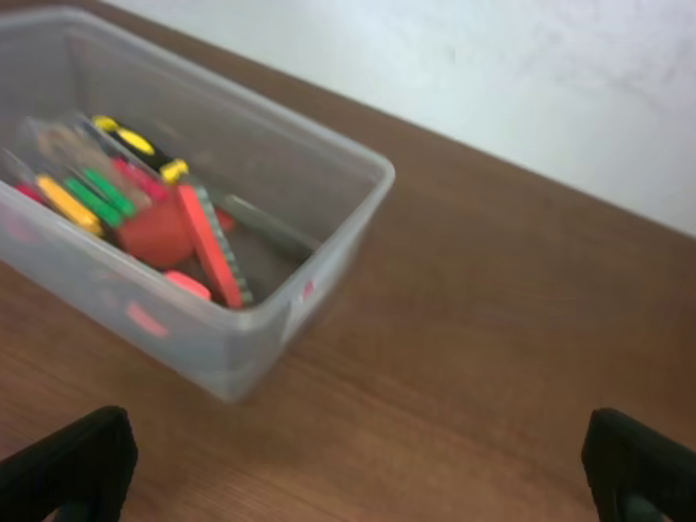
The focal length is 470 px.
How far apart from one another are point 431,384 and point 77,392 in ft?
0.74

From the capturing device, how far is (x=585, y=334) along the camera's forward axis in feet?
1.34

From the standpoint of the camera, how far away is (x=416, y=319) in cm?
37.6

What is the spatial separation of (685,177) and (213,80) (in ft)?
1.78

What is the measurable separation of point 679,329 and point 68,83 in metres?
0.61

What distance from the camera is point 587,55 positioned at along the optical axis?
0.51 meters

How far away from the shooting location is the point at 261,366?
11.72 inches

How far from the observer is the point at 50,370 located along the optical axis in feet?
0.92

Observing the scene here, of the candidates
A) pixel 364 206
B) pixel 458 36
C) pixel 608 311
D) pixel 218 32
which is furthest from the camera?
pixel 218 32

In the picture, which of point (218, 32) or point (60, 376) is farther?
point (218, 32)

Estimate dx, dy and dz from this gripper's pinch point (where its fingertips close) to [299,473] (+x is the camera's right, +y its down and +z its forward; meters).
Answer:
(-0.030, 0.087, 0.175)

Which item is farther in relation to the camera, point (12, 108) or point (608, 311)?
point (608, 311)

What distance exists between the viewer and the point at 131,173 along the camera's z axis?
14.99 inches

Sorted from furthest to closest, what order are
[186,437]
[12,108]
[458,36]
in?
[458,36] > [12,108] > [186,437]

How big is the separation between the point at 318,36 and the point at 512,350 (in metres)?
0.46

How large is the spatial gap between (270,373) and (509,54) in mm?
453

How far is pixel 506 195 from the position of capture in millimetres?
549

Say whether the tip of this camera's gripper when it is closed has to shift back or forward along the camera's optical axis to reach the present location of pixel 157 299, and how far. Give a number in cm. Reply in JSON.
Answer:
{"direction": "forward", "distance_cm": 14.3}

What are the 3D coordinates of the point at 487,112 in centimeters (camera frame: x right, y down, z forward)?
(17.6, -18.7, 58.4)

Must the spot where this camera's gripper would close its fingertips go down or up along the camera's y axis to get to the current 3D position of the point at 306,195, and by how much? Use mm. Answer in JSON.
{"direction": "up", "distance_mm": 88}

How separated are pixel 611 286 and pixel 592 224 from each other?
10.9 centimetres

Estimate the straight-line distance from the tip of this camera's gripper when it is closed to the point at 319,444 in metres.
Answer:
0.21

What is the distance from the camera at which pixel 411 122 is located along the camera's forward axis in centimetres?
62.5

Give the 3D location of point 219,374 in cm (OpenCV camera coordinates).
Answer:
(-7.2, 6.4, 26.6)

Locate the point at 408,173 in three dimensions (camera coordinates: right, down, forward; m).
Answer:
(0.068, -0.099, 0.530)

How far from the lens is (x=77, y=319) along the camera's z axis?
30.8 cm

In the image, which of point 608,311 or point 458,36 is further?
point 458,36
